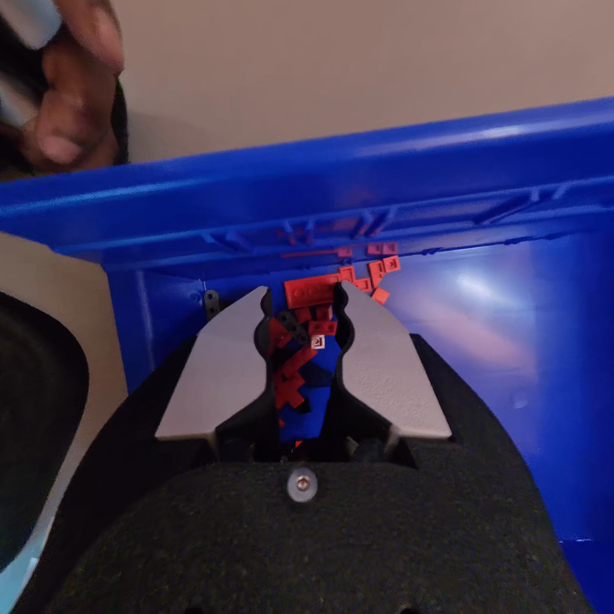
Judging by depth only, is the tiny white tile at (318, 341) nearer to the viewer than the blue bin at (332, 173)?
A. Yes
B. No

B. No

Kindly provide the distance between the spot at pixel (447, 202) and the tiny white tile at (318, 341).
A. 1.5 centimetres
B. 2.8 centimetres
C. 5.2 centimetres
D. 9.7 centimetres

D. 9.7 centimetres

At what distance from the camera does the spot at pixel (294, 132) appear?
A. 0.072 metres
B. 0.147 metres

B. 0.147 metres

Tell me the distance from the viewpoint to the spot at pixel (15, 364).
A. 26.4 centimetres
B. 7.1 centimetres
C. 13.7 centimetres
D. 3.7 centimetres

C. 13.7 centimetres

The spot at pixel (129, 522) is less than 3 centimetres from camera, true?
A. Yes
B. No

B. No

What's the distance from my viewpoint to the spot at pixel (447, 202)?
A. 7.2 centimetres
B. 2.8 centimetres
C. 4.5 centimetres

A. 7.2 centimetres

